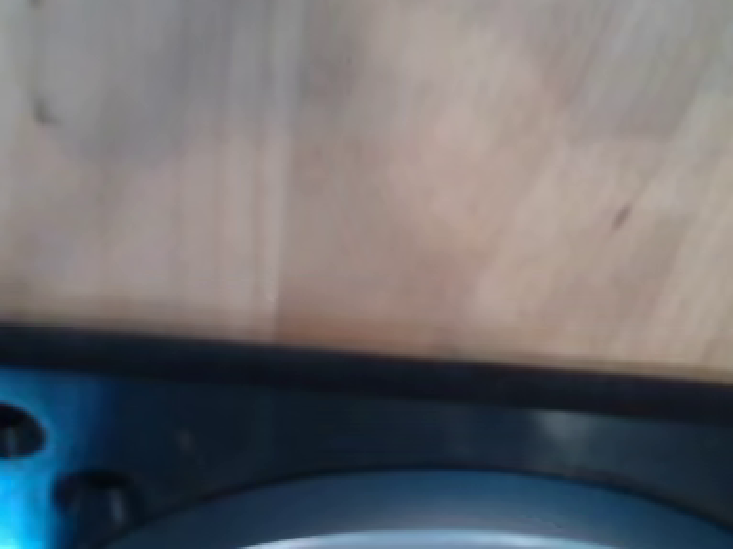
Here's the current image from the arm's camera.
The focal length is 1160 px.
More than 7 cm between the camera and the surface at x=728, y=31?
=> yes
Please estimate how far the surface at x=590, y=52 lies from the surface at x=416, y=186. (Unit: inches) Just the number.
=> 0.8
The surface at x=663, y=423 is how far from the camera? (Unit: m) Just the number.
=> 0.131
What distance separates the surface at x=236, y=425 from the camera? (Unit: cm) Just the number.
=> 13.2
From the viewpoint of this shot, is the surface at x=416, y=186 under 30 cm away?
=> yes
